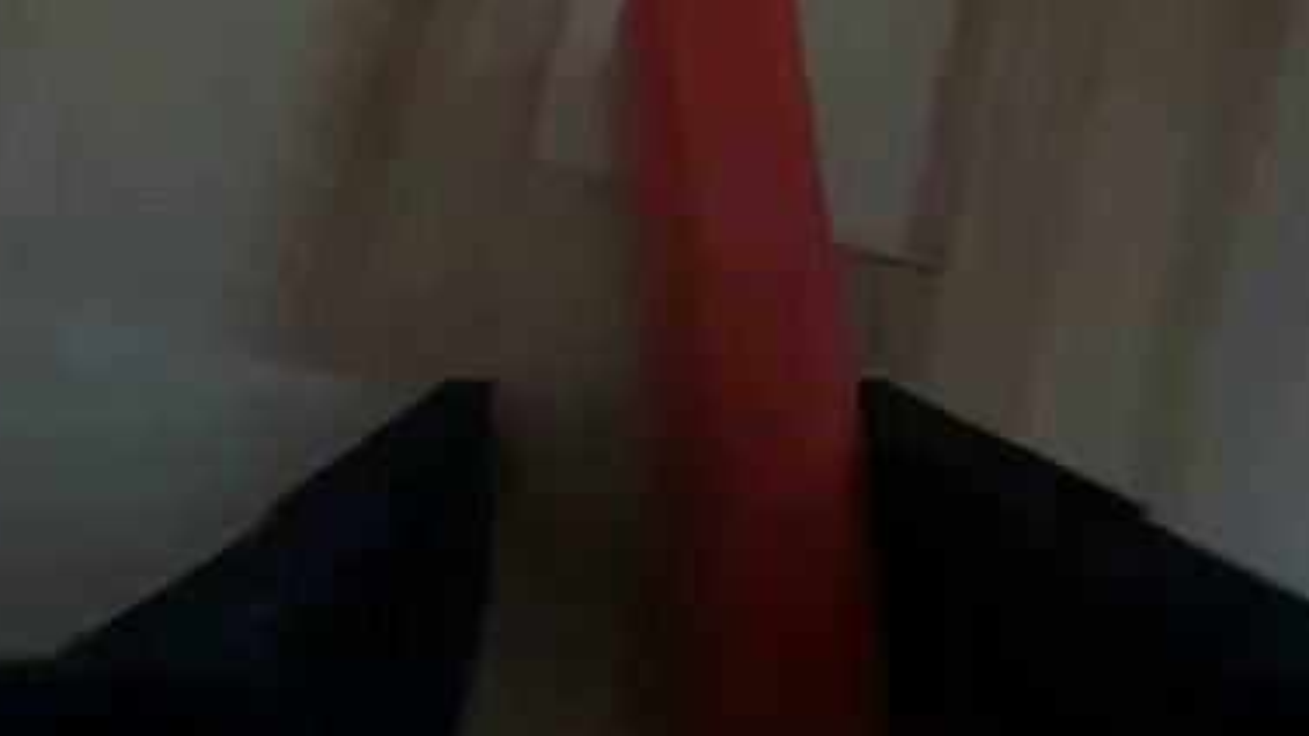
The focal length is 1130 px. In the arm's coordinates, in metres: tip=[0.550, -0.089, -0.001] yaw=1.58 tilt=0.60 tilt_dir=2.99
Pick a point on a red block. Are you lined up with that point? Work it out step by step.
Red block: pixel (737, 303)
Spot straight below the gripper: (676, 426)
Error right in the picture ≈ 0.001 m
Error up in the picture ≈ 0.008 m
Picture right, in the arm's axes = (cos(yaw), sin(yaw)) = (cos(1.58), sin(1.58)) = (-0.009, 1.000)
Picture up, in the arm's axes = (-sin(yaw), cos(yaw)) = (-1.000, -0.009)
Move = error right * picture right + error up * picture up = 0.001 * (-0.009, 1.000) + 0.008 * (-1.000, -0.009) = (-0.008, 0.001) m
New position = tip + move = (0.550, -0.089) + (-0.008, 0.001) = (0.542, -0.088) m
Distance to move = sqrt((-0.008)^2 + 0.001^2) = 0.008 m
Lined up (within 0.02 m)? 0.008 < 0.02, so yes
